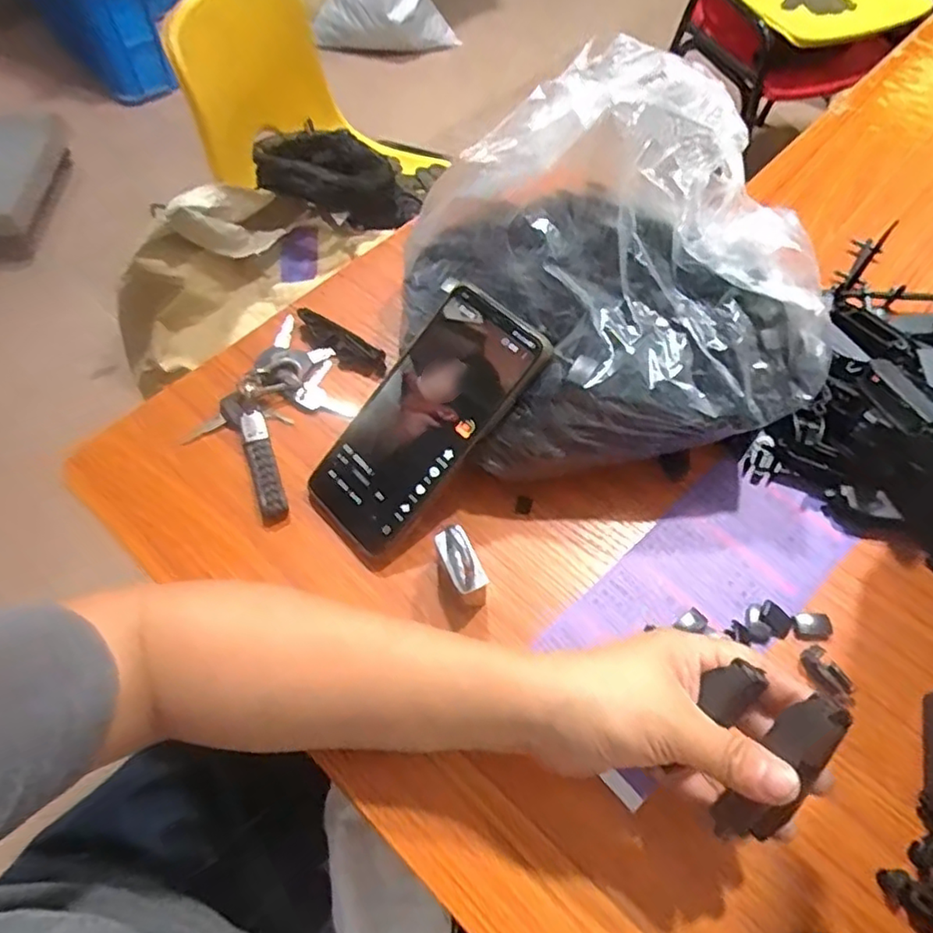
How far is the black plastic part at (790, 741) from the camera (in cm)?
25.9
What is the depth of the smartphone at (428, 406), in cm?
38.4
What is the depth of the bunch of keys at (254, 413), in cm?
43.9
